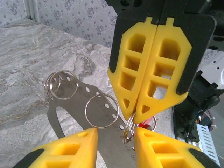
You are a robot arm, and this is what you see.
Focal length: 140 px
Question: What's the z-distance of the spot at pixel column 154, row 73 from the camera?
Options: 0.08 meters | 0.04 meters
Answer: 0.08 meters

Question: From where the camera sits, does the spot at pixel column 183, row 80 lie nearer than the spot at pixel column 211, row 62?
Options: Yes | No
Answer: Yes

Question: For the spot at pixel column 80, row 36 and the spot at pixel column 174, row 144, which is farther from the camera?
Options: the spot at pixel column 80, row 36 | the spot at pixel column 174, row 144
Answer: the spot at pixel column 80, row 36

